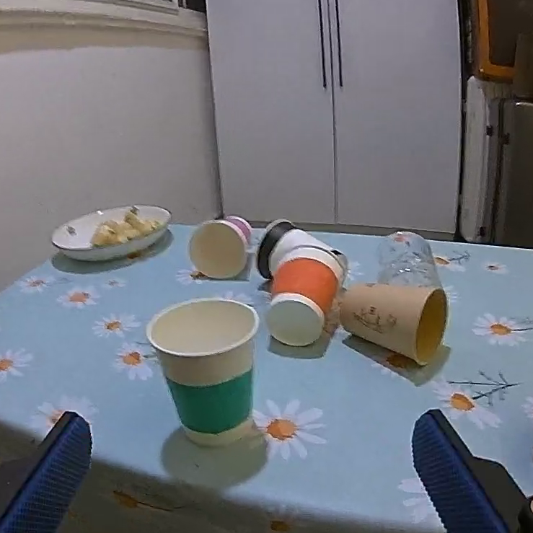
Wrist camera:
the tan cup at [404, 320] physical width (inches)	2.3
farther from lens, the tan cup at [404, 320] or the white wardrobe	white wardrobe
